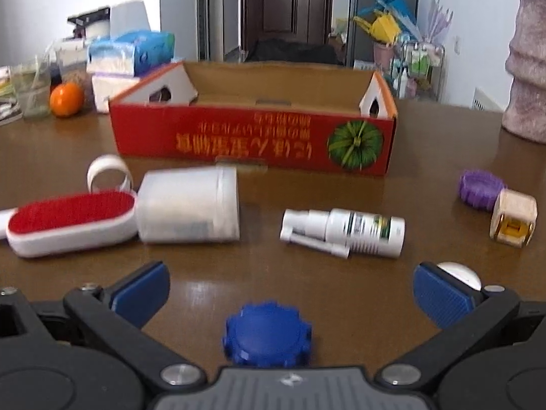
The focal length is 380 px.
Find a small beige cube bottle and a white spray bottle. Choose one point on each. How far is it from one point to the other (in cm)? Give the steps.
Small beige cube bottle: pixel (513, 219), depth: about 29.2 cm
White spray bottle: pixel (352, 230), depth: about 28.1 cm
Difference in the image plane: about 15.1 cm
Depth difference = 29.2 - 28.1 = 1.1 cm
Straight-line distance = sqrt(difference in the image plane^2 + depth difference^2) = sqrt(15.1^2 + 1.1^2) = 15.1 cm
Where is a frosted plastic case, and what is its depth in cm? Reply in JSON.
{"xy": [191, 211], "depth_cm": 28.2}
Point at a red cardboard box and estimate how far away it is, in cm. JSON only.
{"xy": [250, 140], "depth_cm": 39.7}
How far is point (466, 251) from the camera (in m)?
0.295
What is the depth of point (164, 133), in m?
0.405
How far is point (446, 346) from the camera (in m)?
0.063
